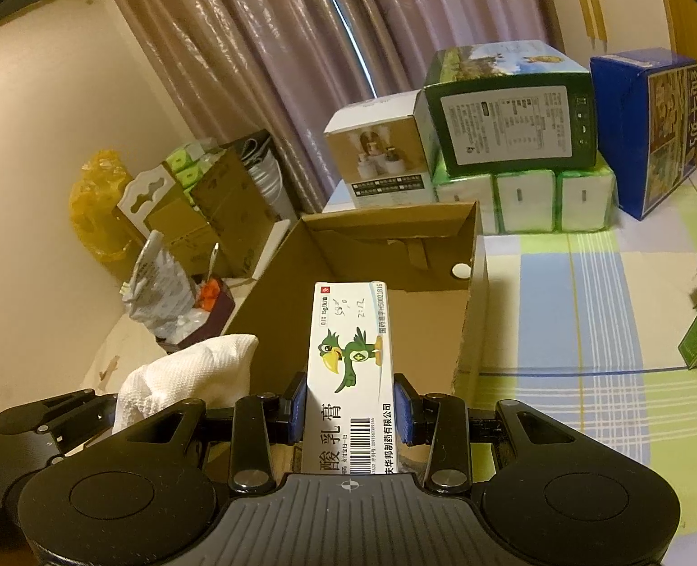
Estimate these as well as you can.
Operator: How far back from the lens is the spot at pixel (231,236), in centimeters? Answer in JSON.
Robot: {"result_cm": 116.0}
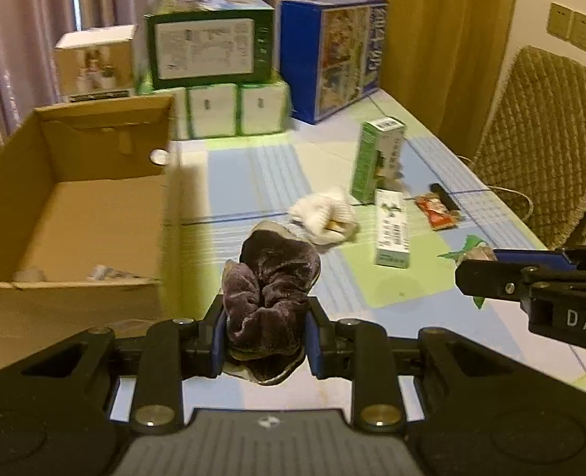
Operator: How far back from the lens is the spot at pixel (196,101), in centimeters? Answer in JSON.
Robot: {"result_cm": 59.6}
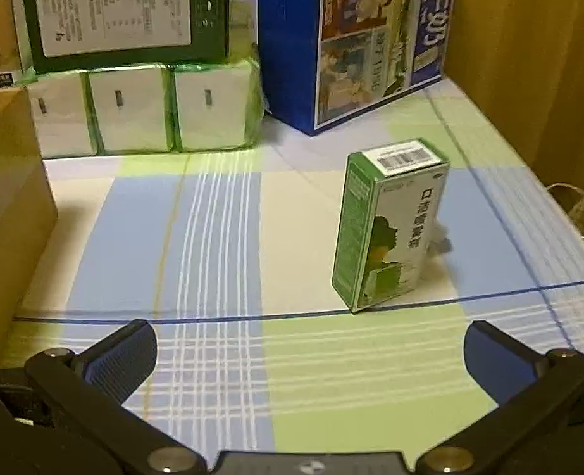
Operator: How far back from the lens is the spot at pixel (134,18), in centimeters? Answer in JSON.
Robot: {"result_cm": 38.8}
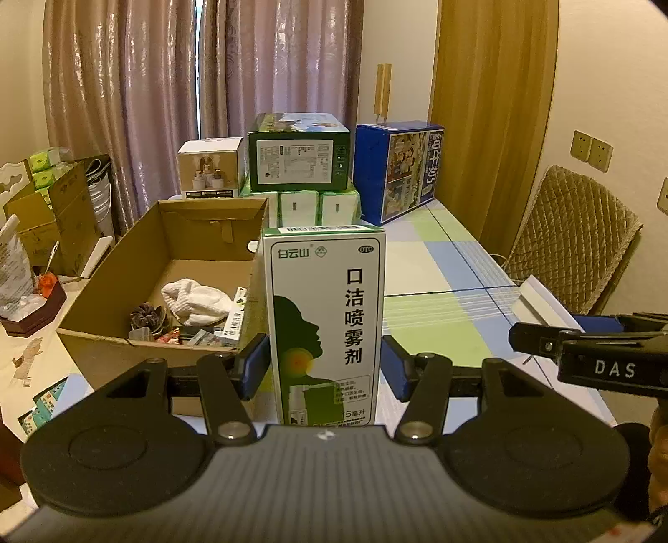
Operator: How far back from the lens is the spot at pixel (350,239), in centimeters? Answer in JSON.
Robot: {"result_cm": 13.6}
